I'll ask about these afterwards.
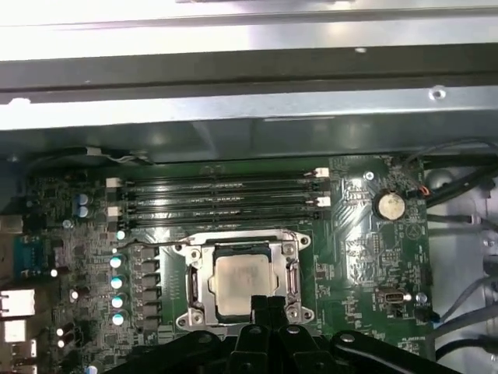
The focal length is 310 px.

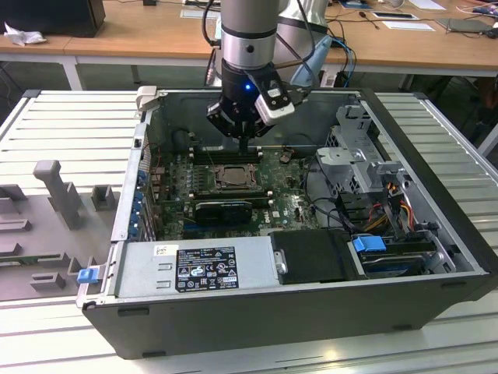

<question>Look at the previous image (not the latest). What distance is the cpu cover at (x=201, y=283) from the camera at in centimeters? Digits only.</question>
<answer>22.3</answer>
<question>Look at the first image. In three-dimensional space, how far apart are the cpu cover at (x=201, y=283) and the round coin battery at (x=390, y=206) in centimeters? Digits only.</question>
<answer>15.0</answer>
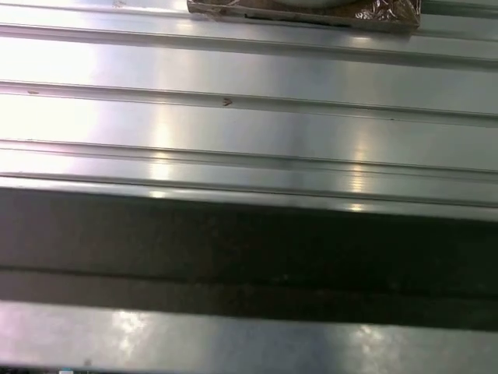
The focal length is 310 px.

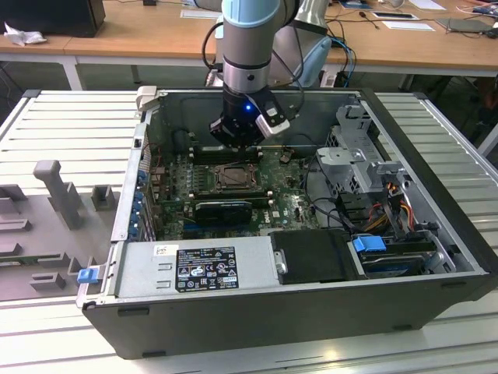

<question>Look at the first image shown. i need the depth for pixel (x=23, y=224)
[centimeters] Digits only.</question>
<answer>20.5</answer>
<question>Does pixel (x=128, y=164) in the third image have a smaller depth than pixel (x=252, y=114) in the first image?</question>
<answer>No</answer>
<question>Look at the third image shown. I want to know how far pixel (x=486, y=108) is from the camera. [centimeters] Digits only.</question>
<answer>21.5</answer>
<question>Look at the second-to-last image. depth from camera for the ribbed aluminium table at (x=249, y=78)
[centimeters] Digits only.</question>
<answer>21.5</answer>
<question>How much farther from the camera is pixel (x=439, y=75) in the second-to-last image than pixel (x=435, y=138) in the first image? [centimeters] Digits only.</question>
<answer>3.3</answer>
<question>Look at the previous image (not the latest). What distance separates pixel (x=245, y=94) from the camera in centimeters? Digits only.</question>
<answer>21.5</answer>
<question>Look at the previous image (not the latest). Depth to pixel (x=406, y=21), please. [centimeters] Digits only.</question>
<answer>20.5</answer>
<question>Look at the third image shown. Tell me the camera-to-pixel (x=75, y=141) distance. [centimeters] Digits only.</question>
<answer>21.0</answer>
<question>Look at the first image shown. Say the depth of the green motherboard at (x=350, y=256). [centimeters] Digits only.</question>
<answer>23.3</answer>
